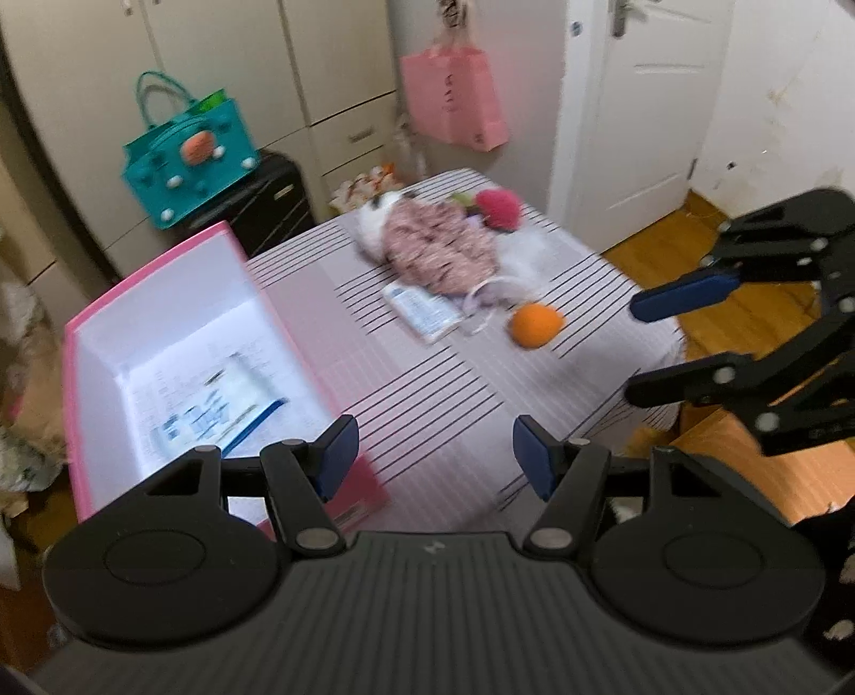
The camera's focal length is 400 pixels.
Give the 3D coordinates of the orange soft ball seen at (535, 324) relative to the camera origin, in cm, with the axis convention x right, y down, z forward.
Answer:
(9.1, -0.5, 34.0)
